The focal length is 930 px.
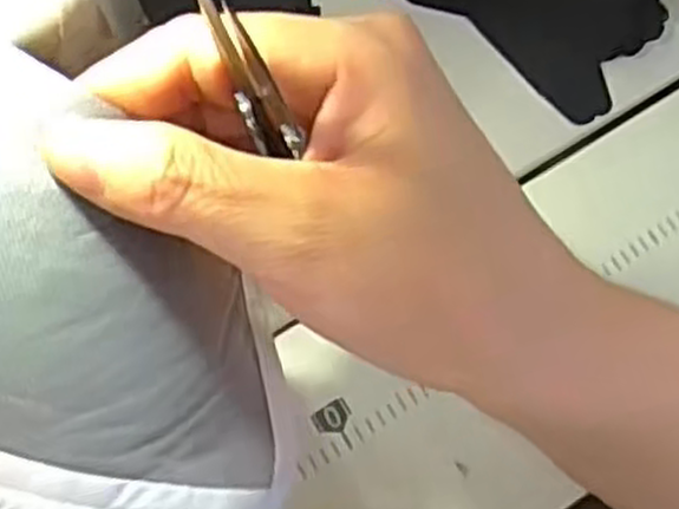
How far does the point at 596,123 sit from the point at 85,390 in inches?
10.50

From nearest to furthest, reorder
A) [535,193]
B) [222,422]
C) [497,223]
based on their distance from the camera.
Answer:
[497,223] < [222,422] < [535,193]

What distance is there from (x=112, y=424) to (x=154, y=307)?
0.086 ft

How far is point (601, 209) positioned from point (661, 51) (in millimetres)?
78

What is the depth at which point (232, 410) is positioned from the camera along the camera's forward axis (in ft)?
0.74

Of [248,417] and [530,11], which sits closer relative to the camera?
[248,417]

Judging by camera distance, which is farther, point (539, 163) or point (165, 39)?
point (539, 163)

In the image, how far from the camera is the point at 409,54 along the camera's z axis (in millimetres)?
192

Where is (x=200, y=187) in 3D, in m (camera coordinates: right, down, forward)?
(-0.028, -0.014, 0.186)

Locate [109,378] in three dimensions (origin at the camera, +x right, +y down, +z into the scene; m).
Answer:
(-0.049, 0.026, 0.204)

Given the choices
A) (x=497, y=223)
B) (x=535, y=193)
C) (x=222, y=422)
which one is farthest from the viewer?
(x=535, y=193)

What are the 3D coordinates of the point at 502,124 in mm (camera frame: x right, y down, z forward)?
(70, -56, 391)

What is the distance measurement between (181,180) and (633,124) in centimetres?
26.8

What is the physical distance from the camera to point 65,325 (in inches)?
7.94

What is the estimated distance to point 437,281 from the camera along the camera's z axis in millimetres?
189

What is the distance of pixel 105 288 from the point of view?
20.5 centimetres

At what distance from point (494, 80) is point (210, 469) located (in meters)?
0.23

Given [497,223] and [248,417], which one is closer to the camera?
[497,223]

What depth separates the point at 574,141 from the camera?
392mm

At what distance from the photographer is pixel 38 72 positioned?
20.3 centimetres

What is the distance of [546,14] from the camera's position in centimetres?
38.9

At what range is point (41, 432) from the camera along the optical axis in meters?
0.20

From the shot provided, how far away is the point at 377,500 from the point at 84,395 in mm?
176
